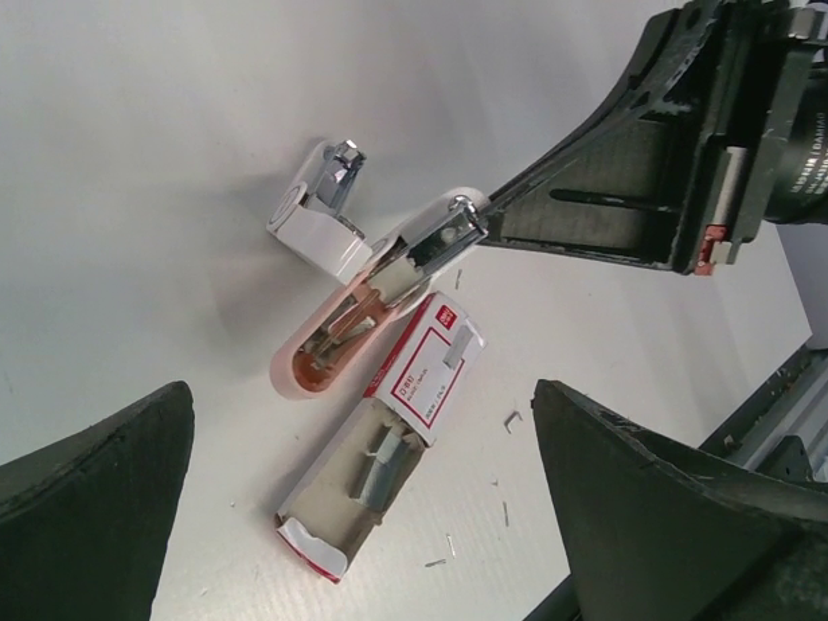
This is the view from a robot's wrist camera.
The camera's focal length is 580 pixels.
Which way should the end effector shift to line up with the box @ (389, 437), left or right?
right

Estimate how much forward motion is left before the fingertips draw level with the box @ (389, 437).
0.046 metres

